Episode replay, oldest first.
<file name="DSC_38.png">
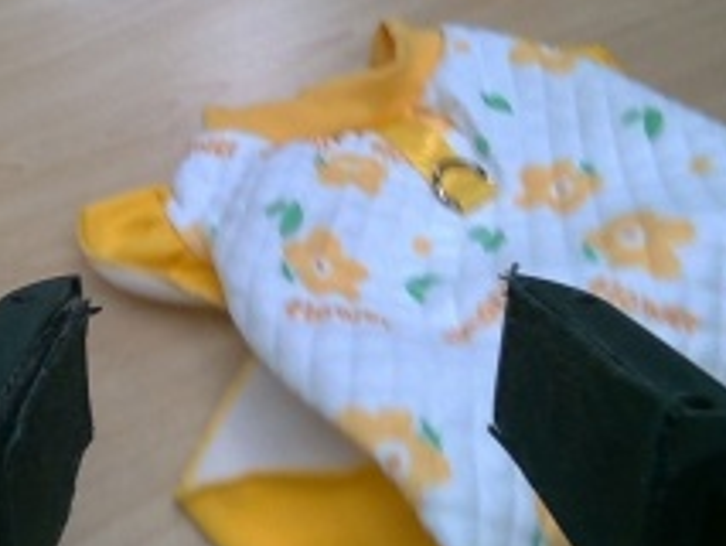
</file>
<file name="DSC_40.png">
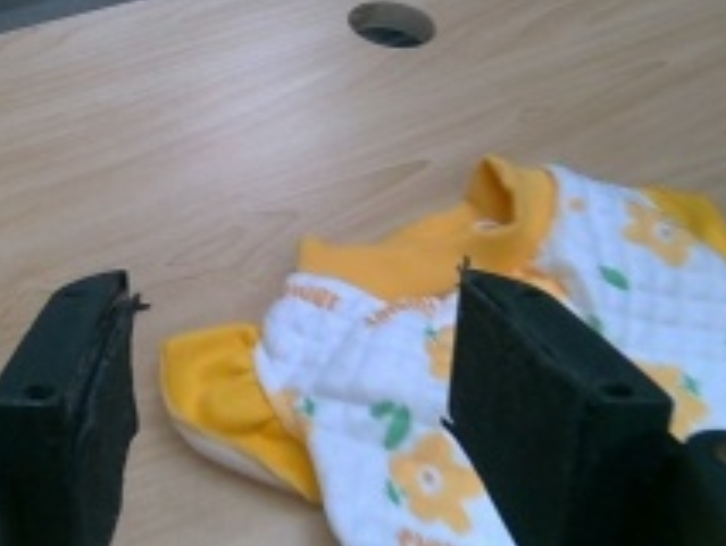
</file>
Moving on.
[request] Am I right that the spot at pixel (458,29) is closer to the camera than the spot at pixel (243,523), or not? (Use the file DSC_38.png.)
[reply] Nope.
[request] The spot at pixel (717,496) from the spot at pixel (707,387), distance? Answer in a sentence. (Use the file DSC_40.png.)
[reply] Measured in 3D, the distance from the spot at pixel (717,496) to the spot at pixel (707,387) is 22.3 centimetres.
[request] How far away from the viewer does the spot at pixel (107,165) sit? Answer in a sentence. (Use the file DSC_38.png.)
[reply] As far as I can tell, the spot at pixel (107,165) is 28.7 centimetres from the camera.
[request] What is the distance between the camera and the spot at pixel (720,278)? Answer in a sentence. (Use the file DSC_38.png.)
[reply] The distance from the camera to the spot at pixel (720,278) comes out to 23.6 centimetres.
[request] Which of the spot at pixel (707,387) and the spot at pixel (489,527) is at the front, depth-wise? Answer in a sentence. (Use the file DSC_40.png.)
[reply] Of the two, the spot at pixel (707,387) and the spot at pixel (489,527), the one nearest the camera is the spot at pixel (489,527).
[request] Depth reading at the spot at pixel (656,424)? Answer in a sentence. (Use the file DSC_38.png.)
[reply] The spot at pixel (656,424) is at a depth of 7.4 centimetres.
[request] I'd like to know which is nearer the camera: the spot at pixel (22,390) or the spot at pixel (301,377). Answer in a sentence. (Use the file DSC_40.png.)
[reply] Comparing the spot at pixel (22,390) and the spot at pixel (301,377), the smaller distance from the camera belongs to the spot at pixel (22,390).
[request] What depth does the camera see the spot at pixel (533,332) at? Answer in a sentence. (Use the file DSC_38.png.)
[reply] From where the picture was taken, the spot at pixel (533,332) is about 9.5 centimetres away.
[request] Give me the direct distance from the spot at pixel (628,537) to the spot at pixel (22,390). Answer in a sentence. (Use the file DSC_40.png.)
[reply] The spot at pixel (628,537) and the spot at pixel (22,390) sit about 6.1 centimetres from each other.
